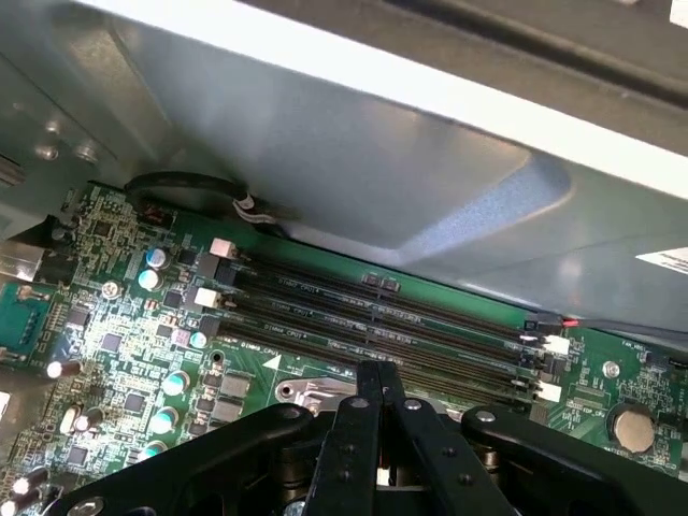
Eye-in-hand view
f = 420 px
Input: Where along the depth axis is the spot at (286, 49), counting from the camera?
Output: About 4 cm
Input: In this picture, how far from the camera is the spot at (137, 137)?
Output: About 11 cm
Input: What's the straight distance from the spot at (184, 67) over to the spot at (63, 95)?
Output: About 4 cm
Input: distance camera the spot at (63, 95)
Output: About 9 cm
